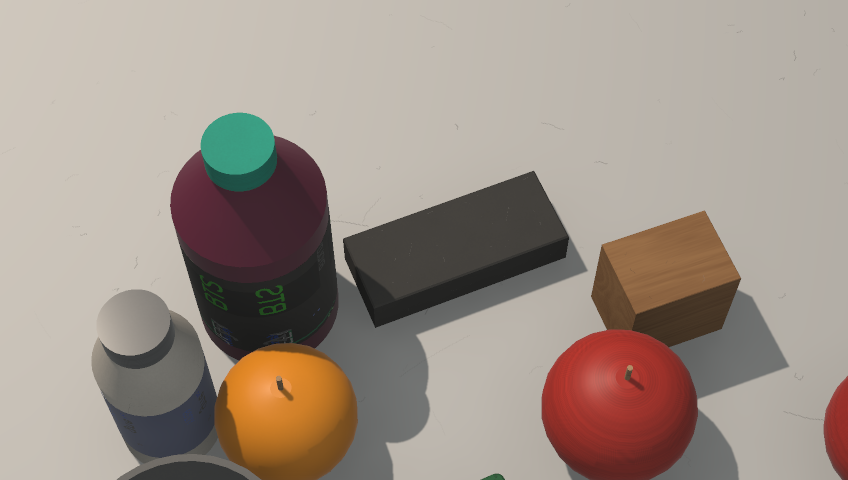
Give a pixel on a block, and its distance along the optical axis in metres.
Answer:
(666, 281), 0.681 metres

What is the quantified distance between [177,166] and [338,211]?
8.8 cm

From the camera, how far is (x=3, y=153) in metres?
0.778

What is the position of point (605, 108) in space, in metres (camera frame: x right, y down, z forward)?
(0.095, -0.069, 0.791)

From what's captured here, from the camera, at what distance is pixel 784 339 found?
0.726m

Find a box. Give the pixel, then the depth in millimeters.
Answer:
(455,248), 725 millimeters

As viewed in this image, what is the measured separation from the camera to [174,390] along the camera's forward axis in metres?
0.630

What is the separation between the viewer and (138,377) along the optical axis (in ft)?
2.036

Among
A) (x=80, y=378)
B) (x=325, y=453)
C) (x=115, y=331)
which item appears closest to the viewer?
(x=115, y=331)

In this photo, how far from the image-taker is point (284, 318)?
2.232ft

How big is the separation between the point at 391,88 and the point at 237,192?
0.198 meters

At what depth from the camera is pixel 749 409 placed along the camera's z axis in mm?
708

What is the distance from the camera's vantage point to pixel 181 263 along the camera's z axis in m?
0.747

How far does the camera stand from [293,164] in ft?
2.092

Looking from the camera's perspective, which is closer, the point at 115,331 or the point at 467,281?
the point at 115,331

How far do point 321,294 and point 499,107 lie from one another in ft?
0.540

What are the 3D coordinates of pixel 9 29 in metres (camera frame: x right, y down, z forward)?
(-0.225, -0.114, 0.817)

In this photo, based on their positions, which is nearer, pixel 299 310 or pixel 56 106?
pixel 299 310

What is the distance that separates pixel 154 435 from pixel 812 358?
1.021 feet
